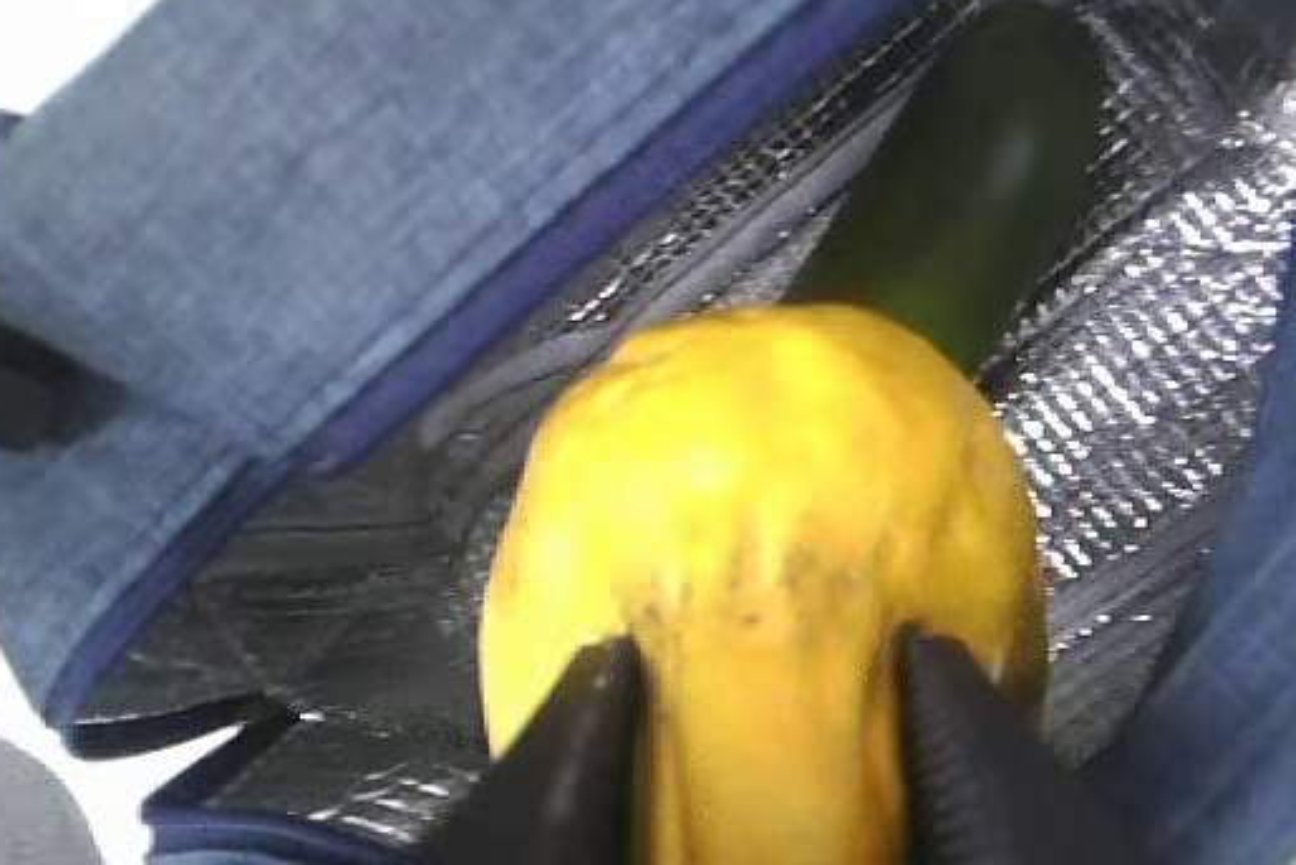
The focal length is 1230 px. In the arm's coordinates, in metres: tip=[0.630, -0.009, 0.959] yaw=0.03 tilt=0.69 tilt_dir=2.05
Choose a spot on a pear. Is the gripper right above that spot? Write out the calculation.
Pear: at (760, 629)
Where the gripper would land: (765, 715)
Error right in the image ~ 0.005 m
Error up in the image ~ 0.008 m
Image right, in the arm's axes = (cos(yaw), sin(yaw)) = (cos(0.03), sin(0.03)) = (1.000, 0.030)
Image up, in the arm's axes = (-sin(yaw), cos(yaw)) = (-0.030, 1.000)
Move = error right * image right + error up * image up = 0.005 * (1.000, 0.030) + 0.008 * (-0.030, 1.000) = (0.005, 0.008) m
Target = tip + move = (0.630, -0.009) + (0.005, 0.008) = (0.635, -0.001) m
Distance to move = sqrt(0.005**2 + 0.008**2) = 0.009 m
Lined up (within 0.02 m)? 0.009 < 0.02, so yes
